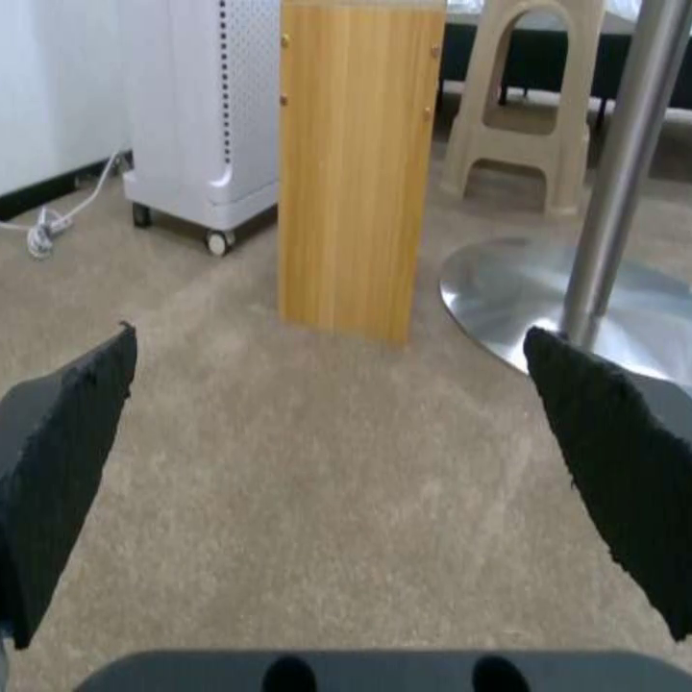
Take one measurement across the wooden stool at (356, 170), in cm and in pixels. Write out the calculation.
Physical span ≈ 22.8 cm
Opposite edges: (280, 169), (428, 171)
Span in the image = √((428 - 280)² + (171 - 169)²) = 148 px
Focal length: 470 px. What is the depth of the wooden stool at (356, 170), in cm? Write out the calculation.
Depth = focal length · physical span / span in the image = 470 · 22.8 / 148 = 72.4 cm
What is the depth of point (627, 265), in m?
1.032
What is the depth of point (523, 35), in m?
1.411
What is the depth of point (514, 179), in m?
1.530
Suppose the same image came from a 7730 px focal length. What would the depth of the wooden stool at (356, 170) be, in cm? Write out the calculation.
Depth = focal length · physical span / span in the image = 7730 · 22.8 / 148 = 1190.8 cm
